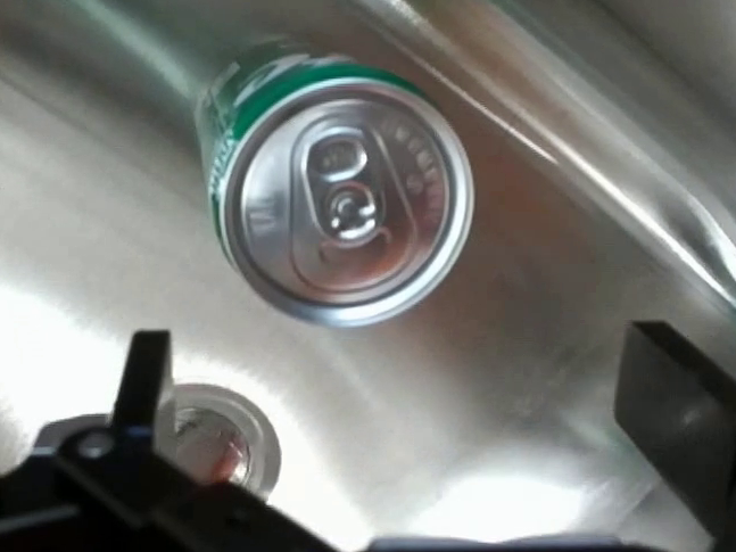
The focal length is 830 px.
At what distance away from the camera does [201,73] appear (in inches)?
9.50

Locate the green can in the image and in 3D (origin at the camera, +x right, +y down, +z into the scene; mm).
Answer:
(340, 195), at (-6, -16, 169)

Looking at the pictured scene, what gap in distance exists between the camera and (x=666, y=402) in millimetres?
154

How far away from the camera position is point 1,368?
0.26m

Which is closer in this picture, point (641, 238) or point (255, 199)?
point (255, 199)

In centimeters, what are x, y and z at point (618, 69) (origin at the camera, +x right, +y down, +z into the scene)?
(7.0, -5.9, 25.3)

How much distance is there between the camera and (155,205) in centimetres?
25.2

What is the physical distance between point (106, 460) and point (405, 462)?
20.3 centimetres

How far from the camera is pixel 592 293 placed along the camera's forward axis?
11.36 inches

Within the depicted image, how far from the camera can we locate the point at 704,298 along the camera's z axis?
28.9cm

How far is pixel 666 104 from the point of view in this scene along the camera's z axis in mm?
256

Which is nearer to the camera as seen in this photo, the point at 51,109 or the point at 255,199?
the point at 255,199

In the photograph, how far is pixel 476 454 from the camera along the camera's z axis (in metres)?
0.30

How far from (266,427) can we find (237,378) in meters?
0.02

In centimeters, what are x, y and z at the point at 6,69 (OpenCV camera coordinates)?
(-10.3, -5.9, 22.5)

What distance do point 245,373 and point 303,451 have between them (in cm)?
3.6

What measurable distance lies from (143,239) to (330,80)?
118mm
